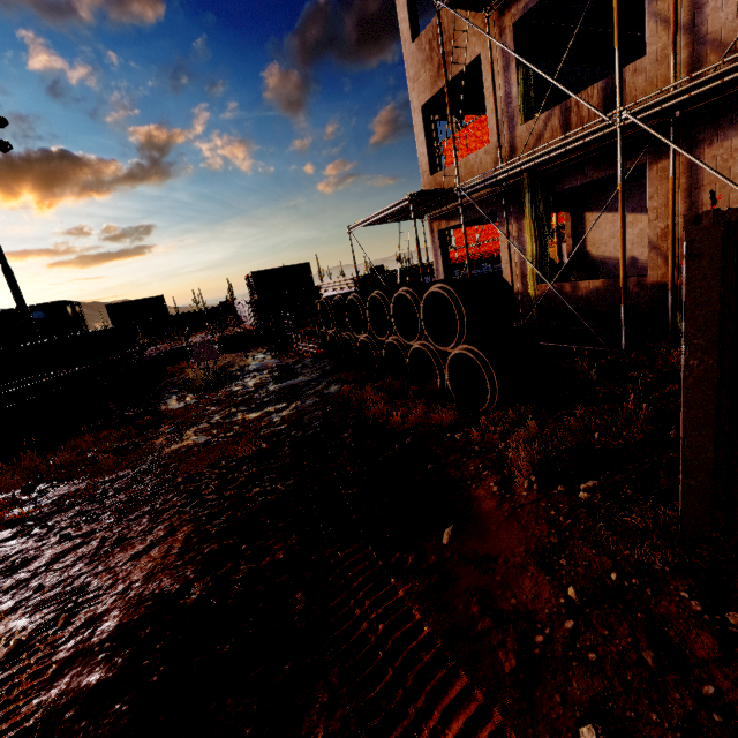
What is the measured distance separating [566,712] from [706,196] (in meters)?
8.29

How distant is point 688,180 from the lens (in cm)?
673

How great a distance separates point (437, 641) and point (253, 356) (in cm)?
1614

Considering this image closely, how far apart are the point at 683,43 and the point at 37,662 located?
1186 centimetres

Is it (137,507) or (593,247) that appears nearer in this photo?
(137,507)

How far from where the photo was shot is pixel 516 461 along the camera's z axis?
4.56 m

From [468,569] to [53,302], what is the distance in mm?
34190

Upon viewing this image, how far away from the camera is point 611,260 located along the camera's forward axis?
1598cm

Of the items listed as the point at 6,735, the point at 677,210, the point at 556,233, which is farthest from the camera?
the point at 556,233

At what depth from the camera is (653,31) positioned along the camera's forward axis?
6605 mm

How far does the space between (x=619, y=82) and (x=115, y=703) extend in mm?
9489

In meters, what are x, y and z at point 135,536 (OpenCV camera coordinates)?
(-3.04, 2.18, 4.80)

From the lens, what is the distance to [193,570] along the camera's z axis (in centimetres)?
386

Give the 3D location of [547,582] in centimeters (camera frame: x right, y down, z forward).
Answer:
(146, 175, 302)

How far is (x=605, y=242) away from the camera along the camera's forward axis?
16.0 metres

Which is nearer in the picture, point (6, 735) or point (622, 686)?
point (622, 686)

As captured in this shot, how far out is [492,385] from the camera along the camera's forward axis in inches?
231

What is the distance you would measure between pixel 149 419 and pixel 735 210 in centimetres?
1224

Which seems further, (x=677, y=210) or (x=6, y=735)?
(x=677, y=210)

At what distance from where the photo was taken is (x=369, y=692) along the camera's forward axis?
2.52 metres

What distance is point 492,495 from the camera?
4.21 metres

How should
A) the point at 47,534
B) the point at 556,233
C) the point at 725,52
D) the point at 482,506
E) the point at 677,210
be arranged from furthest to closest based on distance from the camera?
the point at 556,233 → the point at 677,210 → the point at 725,52 → the point at 47,534 → the point at 482,506

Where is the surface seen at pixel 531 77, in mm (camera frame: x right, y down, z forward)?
(3972, -7139, 9047)
